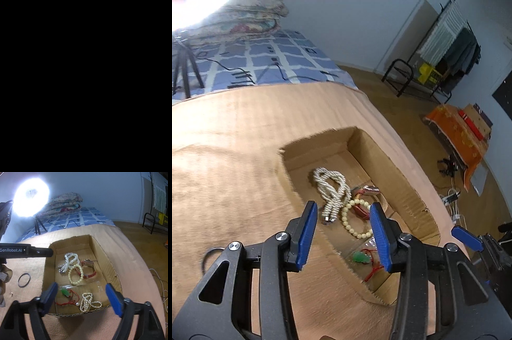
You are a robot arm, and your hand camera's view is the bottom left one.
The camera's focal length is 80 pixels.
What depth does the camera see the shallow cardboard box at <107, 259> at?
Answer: It's 21 centimeters away.
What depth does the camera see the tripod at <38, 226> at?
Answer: It's 51 centimeters away.
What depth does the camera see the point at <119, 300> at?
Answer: It's 7 centimeters away.
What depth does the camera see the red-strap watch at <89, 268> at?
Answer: It's 26 centimeters away.
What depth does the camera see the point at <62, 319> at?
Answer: It's 15 centimeters away.
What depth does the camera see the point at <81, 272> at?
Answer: It's 22 centimeters away.
